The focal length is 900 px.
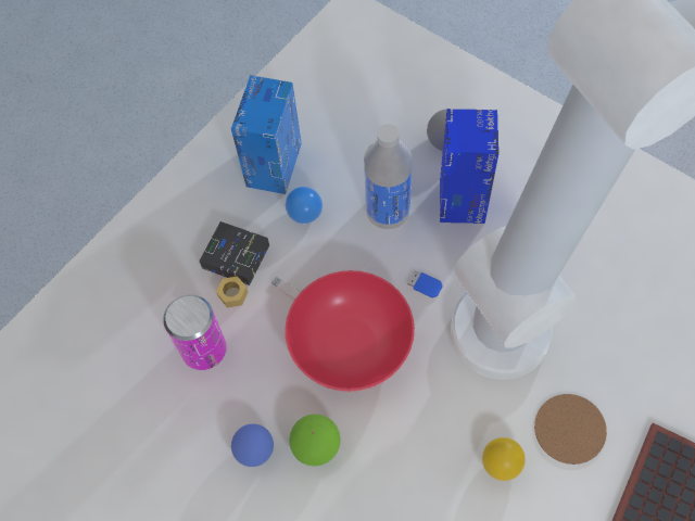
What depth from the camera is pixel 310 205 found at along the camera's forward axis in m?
1.352

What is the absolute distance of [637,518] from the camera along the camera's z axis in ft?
3.817

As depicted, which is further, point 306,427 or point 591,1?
point 306,427

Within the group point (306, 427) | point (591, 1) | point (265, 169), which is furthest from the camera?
point (265, 169)

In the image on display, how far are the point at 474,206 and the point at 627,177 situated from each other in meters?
0.268

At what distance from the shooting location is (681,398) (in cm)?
124.7

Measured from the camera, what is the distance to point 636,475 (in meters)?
1.188

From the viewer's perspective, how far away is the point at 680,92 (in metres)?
0.767

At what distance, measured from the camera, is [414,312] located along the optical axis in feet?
4.339

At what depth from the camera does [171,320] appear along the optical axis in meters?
1.198

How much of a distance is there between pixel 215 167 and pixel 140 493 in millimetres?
519

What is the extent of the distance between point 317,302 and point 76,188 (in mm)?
1152

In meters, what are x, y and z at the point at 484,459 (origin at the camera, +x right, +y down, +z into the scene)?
(0.180, 0.261, 1.181)

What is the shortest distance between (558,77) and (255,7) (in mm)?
846

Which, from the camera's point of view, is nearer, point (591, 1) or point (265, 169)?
point (591, 1)

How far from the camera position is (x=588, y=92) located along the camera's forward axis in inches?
31.75

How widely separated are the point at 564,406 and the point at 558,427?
0.031 m

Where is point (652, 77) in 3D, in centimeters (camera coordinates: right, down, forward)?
(25.4, -15.2, 74.6)

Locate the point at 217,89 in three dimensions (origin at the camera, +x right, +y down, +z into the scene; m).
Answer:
(-0.339, -0.447, 2.369)

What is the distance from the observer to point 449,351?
1.293 m

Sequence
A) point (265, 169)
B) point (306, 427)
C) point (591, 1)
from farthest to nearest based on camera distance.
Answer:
point (265, 169) → point (306, 427) → point (591, 1)

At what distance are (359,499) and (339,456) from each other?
0.065m
